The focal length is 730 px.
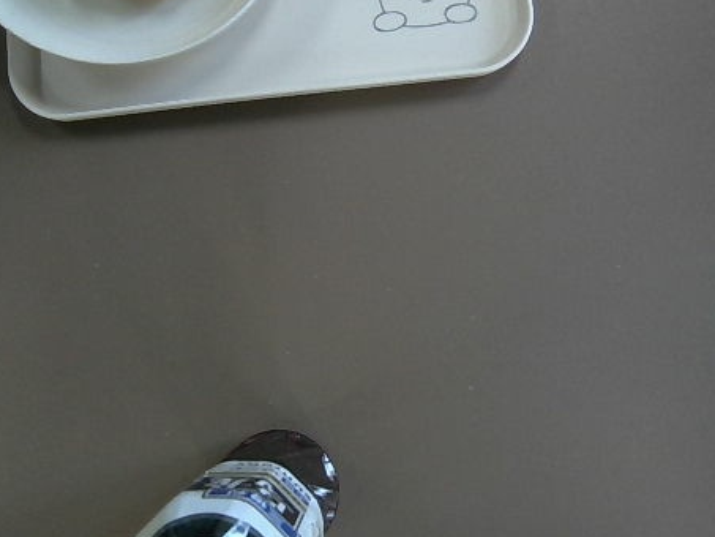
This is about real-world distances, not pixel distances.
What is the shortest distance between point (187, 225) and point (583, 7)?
26.2 centimetres

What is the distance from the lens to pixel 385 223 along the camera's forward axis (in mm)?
418

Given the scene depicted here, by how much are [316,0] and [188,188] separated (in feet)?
0.442

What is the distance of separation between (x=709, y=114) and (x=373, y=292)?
213mm

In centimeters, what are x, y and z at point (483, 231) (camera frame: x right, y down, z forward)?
(7.1, -2.1, 41.6)

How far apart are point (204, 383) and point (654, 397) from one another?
247 mm

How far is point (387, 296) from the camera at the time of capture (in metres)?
0.414

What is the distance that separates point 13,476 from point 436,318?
25.8 centimetres

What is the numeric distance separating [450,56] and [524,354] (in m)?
0.175

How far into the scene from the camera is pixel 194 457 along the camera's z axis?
0.408m

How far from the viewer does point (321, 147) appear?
0.424 metres

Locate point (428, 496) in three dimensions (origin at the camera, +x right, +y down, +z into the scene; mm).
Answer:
(39, 125, 402)

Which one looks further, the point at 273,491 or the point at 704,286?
the point at 704,286

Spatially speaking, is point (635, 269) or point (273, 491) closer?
point (273, 491)

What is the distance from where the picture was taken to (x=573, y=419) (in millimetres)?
404

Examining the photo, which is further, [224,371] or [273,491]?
[224,371]

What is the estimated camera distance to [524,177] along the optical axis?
0.418 metres

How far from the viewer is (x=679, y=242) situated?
41.2cm

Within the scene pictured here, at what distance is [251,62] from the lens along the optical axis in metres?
0.428

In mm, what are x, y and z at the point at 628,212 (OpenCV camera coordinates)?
(151, -31, 414)

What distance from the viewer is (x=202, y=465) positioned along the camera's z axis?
0.407m
